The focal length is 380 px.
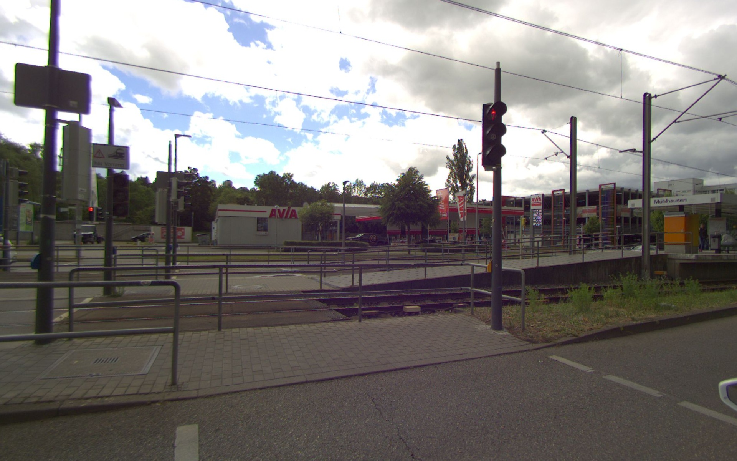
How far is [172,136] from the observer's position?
15.2 m

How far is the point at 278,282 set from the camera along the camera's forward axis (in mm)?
10679

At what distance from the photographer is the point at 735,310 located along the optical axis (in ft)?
25.7

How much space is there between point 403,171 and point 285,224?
14791 mm

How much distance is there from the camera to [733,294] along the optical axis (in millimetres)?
9047

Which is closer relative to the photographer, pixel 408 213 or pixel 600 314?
pixel 600 314

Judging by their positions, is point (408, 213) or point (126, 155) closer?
point (126, 155)

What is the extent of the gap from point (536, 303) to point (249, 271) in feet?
31.7

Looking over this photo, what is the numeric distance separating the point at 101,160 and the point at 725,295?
1431 cm

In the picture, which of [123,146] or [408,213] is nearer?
[123,146]

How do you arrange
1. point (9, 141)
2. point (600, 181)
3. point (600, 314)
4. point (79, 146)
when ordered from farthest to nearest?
point (600, 181)
point (9, 141)
point (600, 314)
point (79, 146)

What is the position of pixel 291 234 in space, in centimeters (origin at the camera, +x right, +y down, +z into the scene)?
(-882, 9, 4207)

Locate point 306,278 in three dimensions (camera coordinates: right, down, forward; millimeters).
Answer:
(-2008, 1334, 11671)

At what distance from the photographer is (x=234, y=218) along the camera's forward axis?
39.6m

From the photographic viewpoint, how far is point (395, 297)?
9.31 m

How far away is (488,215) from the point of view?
5.75m

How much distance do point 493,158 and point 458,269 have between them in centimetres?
732

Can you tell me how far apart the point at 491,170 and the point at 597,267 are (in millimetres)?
11837

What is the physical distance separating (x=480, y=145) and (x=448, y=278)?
6.92m

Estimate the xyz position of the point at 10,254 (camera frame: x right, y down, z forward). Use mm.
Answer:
(-14945, 859, 15642)

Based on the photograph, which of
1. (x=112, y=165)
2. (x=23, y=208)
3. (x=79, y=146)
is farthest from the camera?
(x=23, y=208)

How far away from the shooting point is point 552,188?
78.6 metres

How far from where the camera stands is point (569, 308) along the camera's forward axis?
6.83 metres
